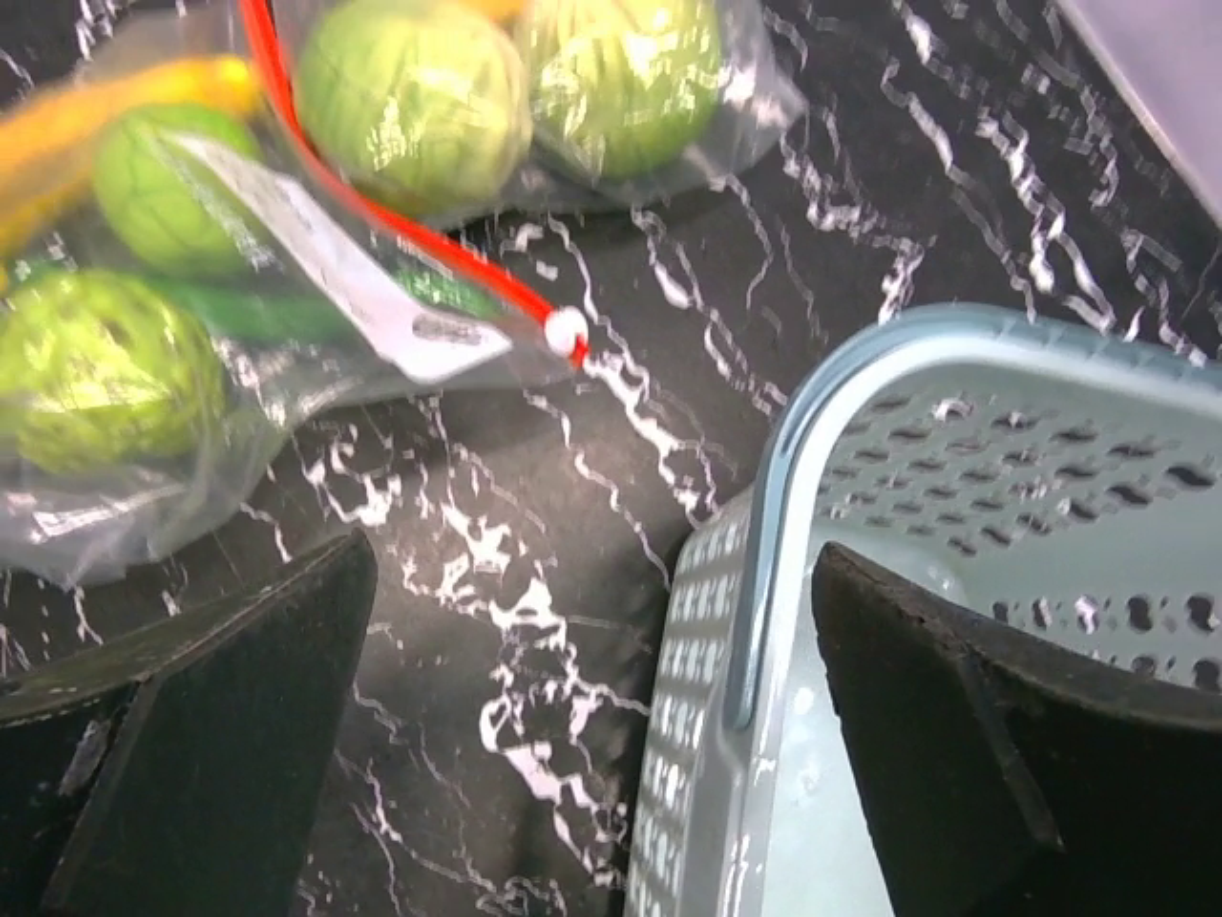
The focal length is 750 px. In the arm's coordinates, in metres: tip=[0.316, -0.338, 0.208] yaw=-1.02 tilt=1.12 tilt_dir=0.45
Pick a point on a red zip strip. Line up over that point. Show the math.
Red zip strip: pixel (461, 258)
Spot straight below the gripper: (504, 607)
Error right in the picture ≈ -0.027 m
Error up in the picture ≈ 0.133 m
Picture right, in the arm's axes = (cos(yaw), sin(yaw)) = (cos(-1.02), sin(-1.02)) = (0.523, -0.852)
Picture up, in the arm's axes = (-sin(yaw), cos(yaw)) = (0.852, 0.523)
Move = error right × picture right + error up × picture up = -0.027 × (0.523, -0.852) + 0.133 × (0.852, 0.523) = (0.099, 0.093) m
Goal = tip + move = (0.316, -0.338) + (0.099, 0.093) = (0.415, -0.245) m
Length of the move = √(0.099² + 0.093²) = 0.136 m
Lined up already (within 0.02 m)? 0.136 ≥ 0.02, so no
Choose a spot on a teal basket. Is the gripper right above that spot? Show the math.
Teal basket: pixel (1007, 459)
Spot straight below the gripper: (504, 607)
Error right in the picture ≈ 0.165 m
Error up in the picture ≈ 0.048 m
Picture right, in the arm's axes = (cos(yaw), sin(yaw)) = (cos(-1.02), sin(-1.02)) = (0.523, -0.852)
Picture up, in the arm's axes = (-sin(yaw), cos(yaw)) = (0.852, 0.523)
Move = error right × picture right + error up × picture up = 0.165 × (0.523, -0.852) + 0.048 × (0.852, 0.523) = (0.127, -0.115) m
Goal = tip + move = (0.316, -0.338) + (0.127, -0.115) = (0.443, -0.453) m
Length of the move = √(0.127² + (-0.115)²) = 0.171 m
Lined up (within 0.02 m)? 0.171 ≥ 0.02, so no
